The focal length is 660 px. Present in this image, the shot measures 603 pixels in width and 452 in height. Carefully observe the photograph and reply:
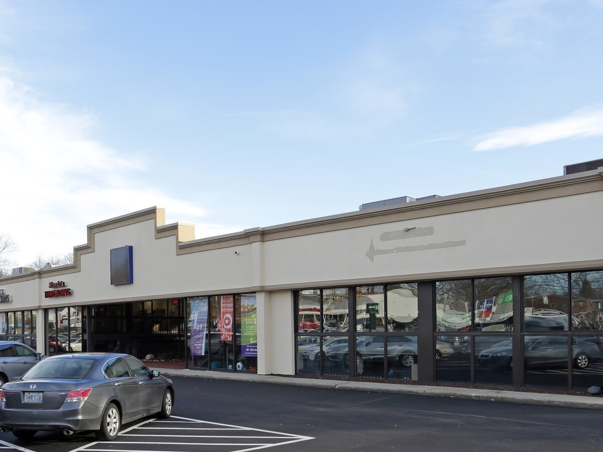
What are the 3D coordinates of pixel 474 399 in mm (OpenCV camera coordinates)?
(4302, 4328, 16400)

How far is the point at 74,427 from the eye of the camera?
411 inches

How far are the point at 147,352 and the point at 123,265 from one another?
23.1 ft

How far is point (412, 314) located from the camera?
19.7 m

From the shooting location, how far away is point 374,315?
20.8 metres

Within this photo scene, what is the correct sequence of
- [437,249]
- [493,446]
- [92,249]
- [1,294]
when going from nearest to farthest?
[493,446]
[437,249]
[92,249]
[1,294]

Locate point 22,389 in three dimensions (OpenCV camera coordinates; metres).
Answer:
(-4.53, 2.66, 10.72)

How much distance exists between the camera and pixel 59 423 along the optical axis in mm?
10382

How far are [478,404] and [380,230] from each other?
21.9ft

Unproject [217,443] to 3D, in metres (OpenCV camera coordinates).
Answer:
(-1.40, 3.62, 10.94)

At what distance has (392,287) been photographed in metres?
20.3

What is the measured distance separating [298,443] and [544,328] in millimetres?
8843

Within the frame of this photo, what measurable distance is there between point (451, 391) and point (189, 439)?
8.22 meters

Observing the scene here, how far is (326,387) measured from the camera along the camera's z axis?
65.2ft

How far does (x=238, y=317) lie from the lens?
82.5ft

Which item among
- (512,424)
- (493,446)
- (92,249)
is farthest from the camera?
(92,249)

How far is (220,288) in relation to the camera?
25.5 metres

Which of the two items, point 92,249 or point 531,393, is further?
point 92,249

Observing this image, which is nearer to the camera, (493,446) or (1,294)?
(493,446)

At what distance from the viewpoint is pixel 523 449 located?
10054mm

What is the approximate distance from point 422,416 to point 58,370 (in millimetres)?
7275

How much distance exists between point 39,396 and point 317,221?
1290 centimetres
